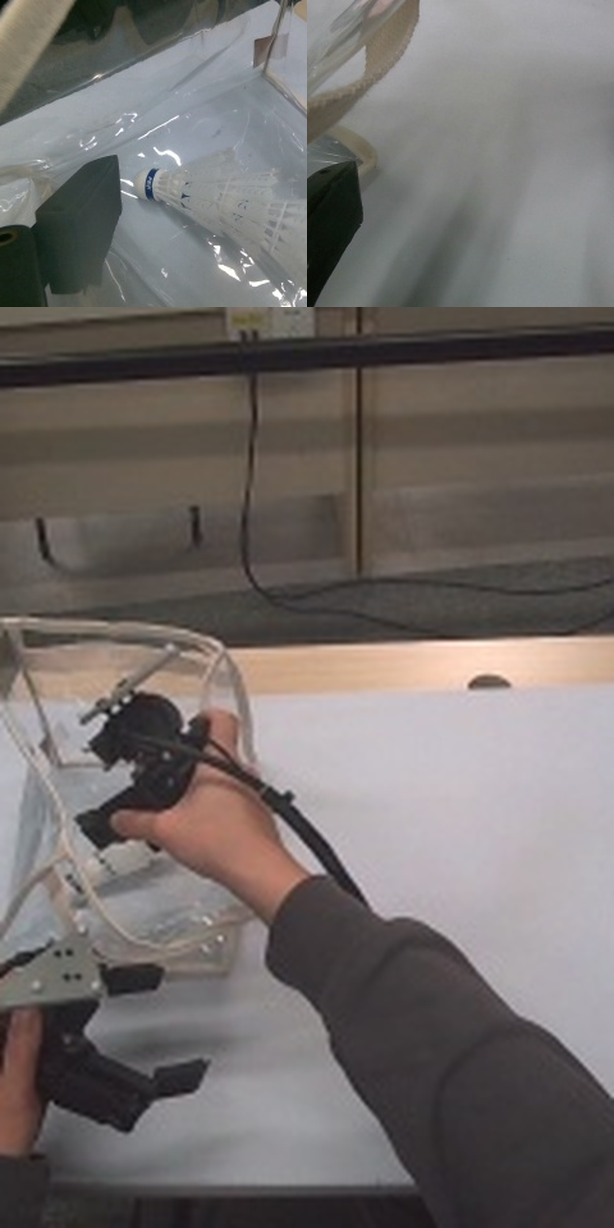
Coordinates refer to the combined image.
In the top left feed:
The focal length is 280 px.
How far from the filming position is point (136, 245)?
21.6 centimetres

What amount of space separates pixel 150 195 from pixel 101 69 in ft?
0.544

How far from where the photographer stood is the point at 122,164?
0.255m

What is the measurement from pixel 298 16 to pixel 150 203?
1.028 ft

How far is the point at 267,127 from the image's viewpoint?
0.812 feet

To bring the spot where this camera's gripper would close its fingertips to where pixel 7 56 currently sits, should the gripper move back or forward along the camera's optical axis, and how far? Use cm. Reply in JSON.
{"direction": "back", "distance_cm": 4.9}

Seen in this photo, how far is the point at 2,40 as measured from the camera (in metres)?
0.050

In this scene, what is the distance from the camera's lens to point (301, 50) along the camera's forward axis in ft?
0.936

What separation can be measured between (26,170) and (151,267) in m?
0.143

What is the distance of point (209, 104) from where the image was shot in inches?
10.62

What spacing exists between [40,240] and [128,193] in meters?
0.171

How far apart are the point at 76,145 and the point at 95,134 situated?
20mm

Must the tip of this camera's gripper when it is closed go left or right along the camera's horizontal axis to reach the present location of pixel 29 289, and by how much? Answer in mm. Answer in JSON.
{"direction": "left", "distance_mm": 47}

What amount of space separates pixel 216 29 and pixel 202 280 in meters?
0.269

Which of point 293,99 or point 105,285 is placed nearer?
point 105,285

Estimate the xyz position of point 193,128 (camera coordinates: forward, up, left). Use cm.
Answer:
(26.0, 2.3, -3.8)

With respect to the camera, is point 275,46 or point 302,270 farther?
point 275,46

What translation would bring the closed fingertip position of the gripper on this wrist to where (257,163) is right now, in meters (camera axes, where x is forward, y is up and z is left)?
(0.123, -0.002, -0.065)

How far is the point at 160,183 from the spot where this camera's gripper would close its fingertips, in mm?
117

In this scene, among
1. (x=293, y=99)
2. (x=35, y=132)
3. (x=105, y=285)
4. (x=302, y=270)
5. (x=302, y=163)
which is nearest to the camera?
(x=302, y=270)

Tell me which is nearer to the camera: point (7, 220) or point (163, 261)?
point (163, 261)

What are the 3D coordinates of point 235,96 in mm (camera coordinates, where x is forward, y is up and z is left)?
(269, 57, -82)

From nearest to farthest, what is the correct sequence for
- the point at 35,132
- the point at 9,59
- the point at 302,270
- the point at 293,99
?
the point at 9,59 < the point at 302,270 < the point at 293,99 < the point at 35,132

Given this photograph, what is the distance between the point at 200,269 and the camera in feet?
0.661

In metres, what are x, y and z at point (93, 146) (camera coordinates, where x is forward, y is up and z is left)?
(0.267, 0.007, 0.053)

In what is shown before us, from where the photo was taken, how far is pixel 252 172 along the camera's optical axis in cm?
23.0

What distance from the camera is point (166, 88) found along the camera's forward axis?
11.30 inches
